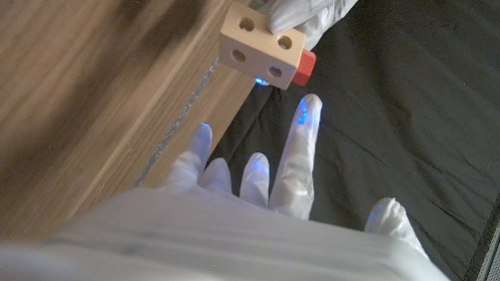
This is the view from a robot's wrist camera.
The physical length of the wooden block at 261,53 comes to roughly 6.0 centimeters.
